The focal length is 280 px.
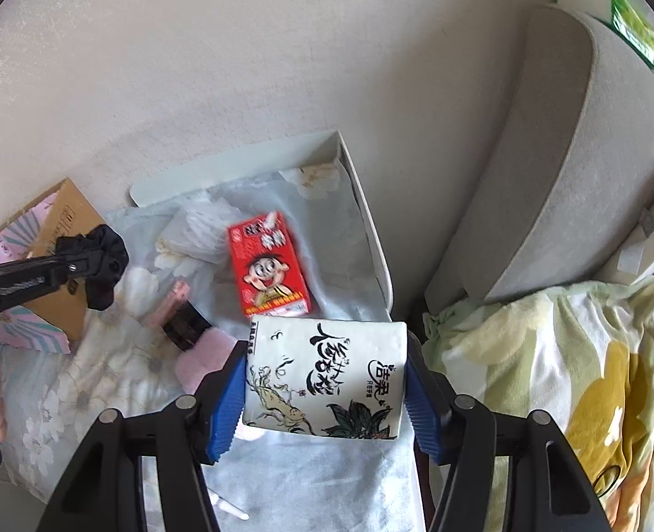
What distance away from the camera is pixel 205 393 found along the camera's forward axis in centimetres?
7.7

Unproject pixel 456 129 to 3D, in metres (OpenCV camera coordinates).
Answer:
(0.161, -0.170, 0.292)

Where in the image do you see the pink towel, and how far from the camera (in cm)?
(200,361), 17.6 cm

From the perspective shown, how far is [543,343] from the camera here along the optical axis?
0.295m

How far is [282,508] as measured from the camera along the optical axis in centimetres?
14.5

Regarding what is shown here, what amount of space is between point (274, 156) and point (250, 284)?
0.168 metres

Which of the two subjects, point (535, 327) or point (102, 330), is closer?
point (102, 330)

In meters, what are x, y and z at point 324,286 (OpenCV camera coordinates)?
(-0.002, 0.017, 0.233)

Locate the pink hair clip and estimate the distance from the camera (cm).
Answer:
(173, 304), 21.8 cm

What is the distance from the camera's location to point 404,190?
0.379 meters

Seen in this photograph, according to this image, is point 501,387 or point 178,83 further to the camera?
point 501,387

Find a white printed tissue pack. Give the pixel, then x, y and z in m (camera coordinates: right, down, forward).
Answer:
[326, 377], at (0.000, 0.040, 0.095)

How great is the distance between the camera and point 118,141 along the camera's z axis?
0.234 meters

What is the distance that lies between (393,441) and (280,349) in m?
0.124

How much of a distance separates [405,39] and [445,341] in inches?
16.36

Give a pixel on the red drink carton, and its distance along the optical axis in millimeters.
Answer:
[269, 263], 216 millimeters

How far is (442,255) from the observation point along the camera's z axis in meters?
0.528

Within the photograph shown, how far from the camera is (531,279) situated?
0.353 metres

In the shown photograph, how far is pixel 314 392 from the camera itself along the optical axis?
0.306 feet

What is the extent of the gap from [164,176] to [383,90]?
0.272m

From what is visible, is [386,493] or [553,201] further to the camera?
[553,201]
